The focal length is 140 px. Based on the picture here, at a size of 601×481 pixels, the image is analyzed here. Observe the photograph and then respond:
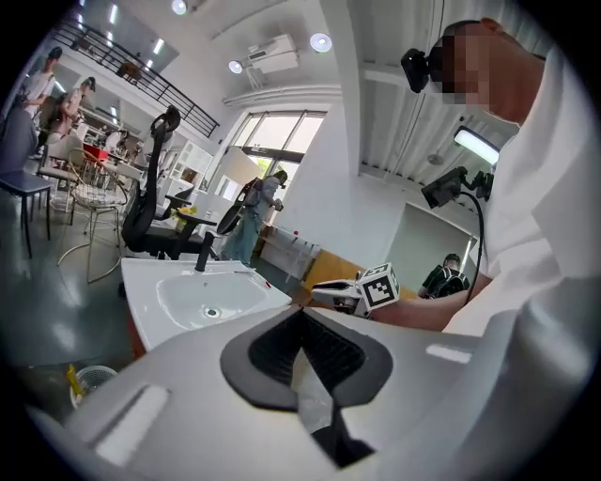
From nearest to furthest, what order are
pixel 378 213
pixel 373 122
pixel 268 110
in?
pixel 373 122
pixel 378 213
pixel 268 110

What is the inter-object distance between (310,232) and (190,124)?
589.2cm

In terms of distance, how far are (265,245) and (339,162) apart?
2485 mm

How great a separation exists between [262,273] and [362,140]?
8.731 feet

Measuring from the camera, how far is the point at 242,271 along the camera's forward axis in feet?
2.432

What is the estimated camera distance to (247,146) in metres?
4.336

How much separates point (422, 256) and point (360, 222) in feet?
4.625

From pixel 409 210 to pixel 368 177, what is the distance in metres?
1.086

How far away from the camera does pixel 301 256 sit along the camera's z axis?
8.513 ft

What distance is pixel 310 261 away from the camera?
8.958 feet

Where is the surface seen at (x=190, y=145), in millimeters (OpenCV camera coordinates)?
(-3127, -2635, 2961)

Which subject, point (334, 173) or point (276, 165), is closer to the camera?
point (334, 173)

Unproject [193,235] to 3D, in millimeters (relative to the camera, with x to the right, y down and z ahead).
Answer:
(-849, -21, 970)

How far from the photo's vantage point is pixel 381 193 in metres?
2.542

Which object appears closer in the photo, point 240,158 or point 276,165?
point 240,158

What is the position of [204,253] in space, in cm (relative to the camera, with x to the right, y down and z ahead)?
(-40.5, 6.4, 52.6)

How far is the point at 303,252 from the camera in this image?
8.345 ft

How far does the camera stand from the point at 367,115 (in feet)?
4.737

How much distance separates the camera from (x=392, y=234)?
2.404 meters

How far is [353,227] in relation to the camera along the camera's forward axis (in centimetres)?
264.9

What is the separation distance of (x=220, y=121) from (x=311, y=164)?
5.024 metres

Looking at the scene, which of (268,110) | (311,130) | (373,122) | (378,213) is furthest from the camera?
(268,110)

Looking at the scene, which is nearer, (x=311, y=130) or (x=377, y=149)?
(x=377, y=149)
